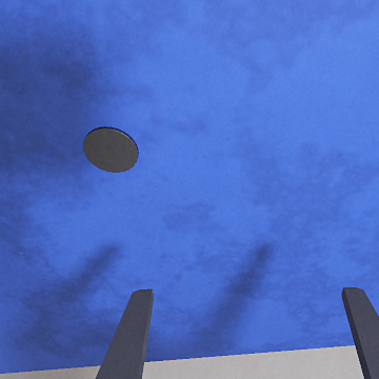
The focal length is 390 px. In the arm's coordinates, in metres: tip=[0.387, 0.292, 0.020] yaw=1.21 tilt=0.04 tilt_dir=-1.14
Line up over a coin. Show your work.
Coin: at (110, 149)
Spot straight below the gripper: (244, 175)
Error right in the picture ≈ -0.061 m
Error up in the picture ≈ 0.015 m
Picture right, in the arm's axes = (cos(yaw), sin(yaw)) = (cos(1.21), sin(1.21)) = (0.353, 0.936)
Picture up, in the arm's axes = (-sin(yaw), cos(yaw)) = (-0.936, 0.353)
Move = error right · picture right + error up · picture up = -0.061 · (0.353, 0.936) + 0.015 · (-0.936, 0.353) = (-0.036, -0.052) m
Target = tip + move = (0.387, 0.292) + (-0.036, -0.052) = (0.351, 0.240) m
Distance to move = √((-0.036)² + (-0.052)²) = 0.063 m
Lined up before the move (within 0.02 m)? 0.063 ≥ 0.02, so no
